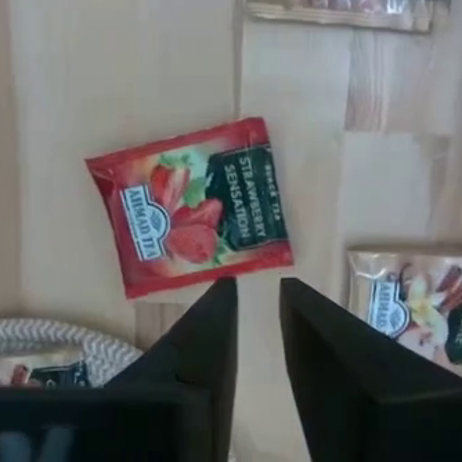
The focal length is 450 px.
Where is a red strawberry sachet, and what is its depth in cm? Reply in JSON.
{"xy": [188, 187], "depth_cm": 19.0}
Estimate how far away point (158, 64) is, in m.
0.184
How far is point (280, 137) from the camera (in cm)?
18.8
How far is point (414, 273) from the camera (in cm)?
19.2
